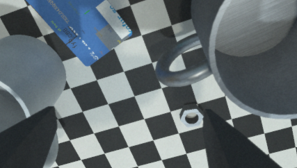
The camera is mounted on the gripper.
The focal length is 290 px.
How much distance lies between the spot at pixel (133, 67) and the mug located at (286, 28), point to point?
13.4 cm
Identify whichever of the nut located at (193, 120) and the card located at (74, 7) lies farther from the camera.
The nut
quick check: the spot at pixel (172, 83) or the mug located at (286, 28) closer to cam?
The spot at pixel (172, 83)
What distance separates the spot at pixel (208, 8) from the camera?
16.1 cm
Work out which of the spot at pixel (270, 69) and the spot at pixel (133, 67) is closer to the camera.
The spot at pixel (270, 69)
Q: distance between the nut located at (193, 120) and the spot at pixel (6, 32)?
18.6 cm
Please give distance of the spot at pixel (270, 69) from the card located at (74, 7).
16.4 cm
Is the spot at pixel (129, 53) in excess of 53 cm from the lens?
No
